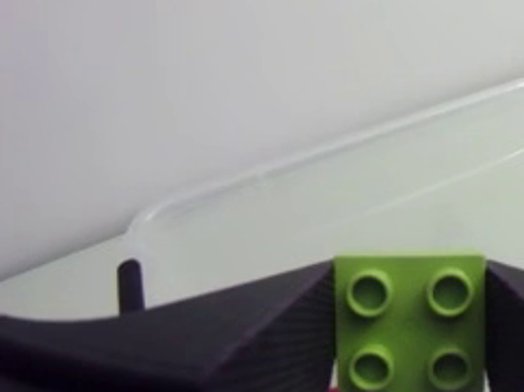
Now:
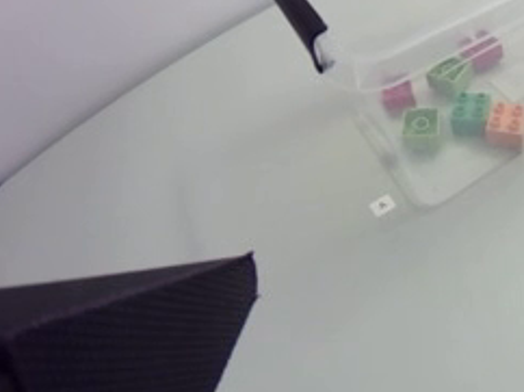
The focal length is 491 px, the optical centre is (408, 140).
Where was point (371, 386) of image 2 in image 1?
out of view
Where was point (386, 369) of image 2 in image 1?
out of view
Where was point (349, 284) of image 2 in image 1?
out of view
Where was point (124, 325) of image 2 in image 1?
on the gripper
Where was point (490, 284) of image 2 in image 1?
out of view
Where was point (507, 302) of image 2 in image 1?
out of view
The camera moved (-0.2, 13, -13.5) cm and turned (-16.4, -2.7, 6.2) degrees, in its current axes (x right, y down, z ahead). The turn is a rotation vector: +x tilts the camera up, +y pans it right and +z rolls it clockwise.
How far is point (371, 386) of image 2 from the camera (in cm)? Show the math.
In image 1: out of view, so can't triangulate
Estimated depth ~ 30.3 cm
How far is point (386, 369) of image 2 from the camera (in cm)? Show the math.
In image 1: out of view, so can't triangulate
Estimated depth ~ 30.9 cm
